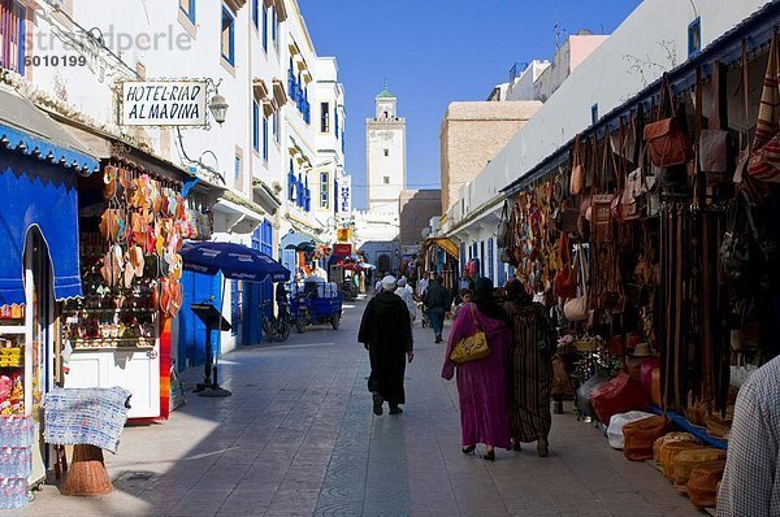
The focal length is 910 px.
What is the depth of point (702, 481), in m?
6.461
